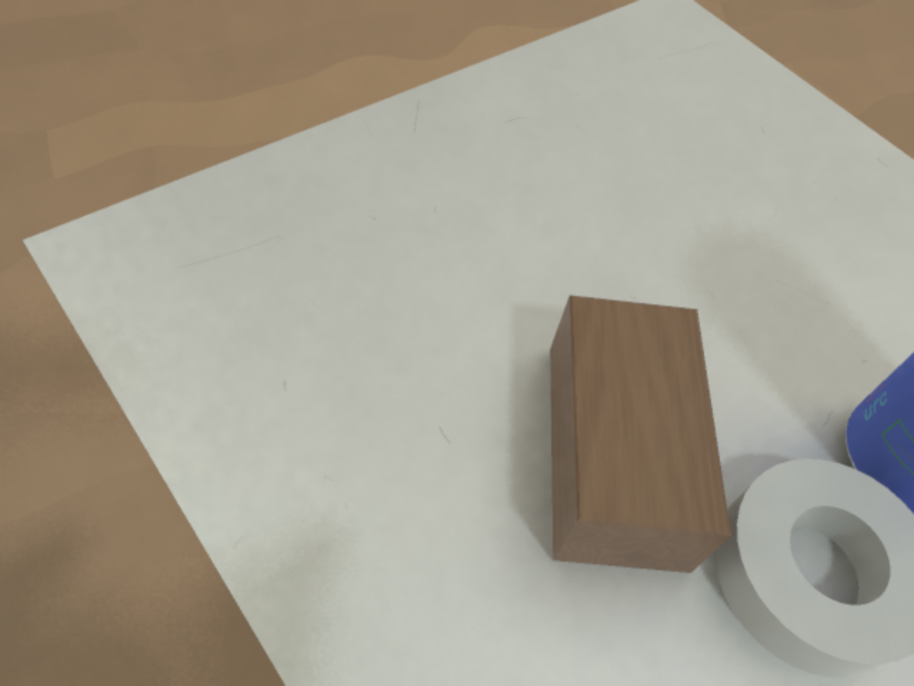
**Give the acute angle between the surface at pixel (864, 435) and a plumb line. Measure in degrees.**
0°.

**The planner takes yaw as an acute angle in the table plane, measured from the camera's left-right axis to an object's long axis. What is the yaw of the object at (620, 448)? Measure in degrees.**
87°.

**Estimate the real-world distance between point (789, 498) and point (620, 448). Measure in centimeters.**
6.3 cm.

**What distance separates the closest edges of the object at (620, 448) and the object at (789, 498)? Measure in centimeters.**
0.9 cm.

